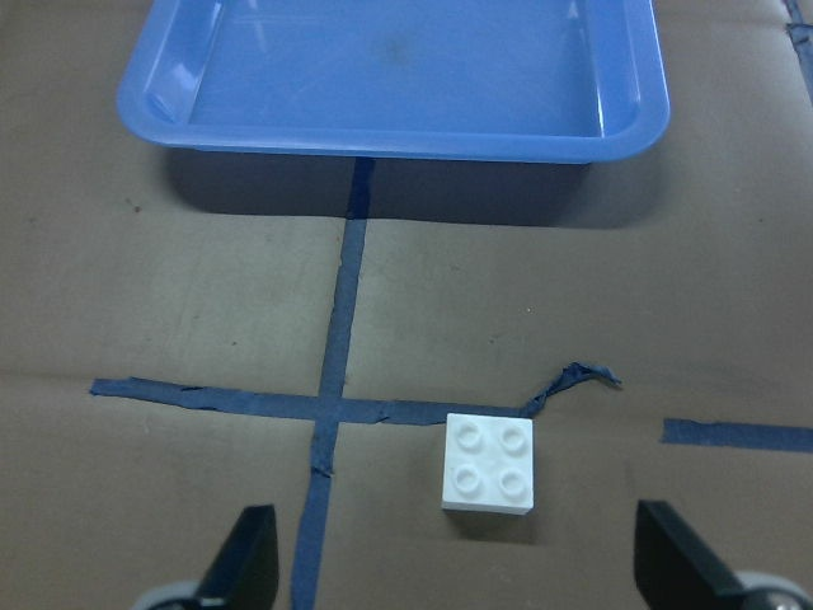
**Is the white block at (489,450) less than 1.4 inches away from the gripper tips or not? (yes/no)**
No.

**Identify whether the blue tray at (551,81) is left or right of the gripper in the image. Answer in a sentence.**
The lateral correction needed for the blue tray at (551,81) is to the right.

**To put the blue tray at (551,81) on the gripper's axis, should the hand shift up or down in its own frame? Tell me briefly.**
Move the gripper up.

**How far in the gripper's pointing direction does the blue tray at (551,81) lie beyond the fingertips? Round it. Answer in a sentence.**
For the fingertips to be even with the blue tray at (551,81), the arm must advance 18 centimetres.

